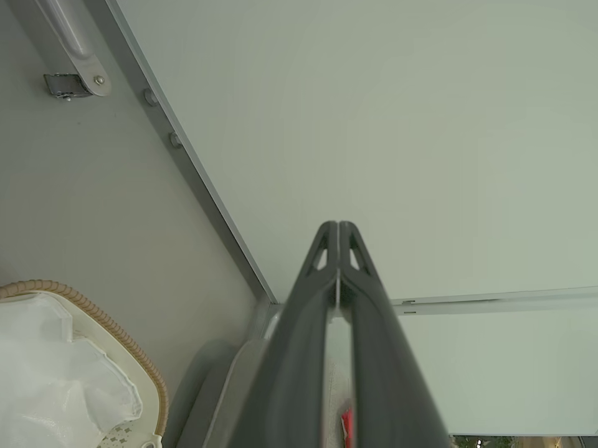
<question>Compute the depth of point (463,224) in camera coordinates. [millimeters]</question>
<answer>It's 650mm away.</answer>
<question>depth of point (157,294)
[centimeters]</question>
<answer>Depth: 65.9cm.</answer>
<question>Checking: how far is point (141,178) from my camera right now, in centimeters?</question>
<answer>Estimated at 65.3cm.</answer>
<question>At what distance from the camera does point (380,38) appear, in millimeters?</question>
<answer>Around 466mm.</answer>
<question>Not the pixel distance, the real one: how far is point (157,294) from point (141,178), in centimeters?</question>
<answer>It's about 24.4cm.</answer>
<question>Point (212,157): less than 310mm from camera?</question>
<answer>nope</answer>
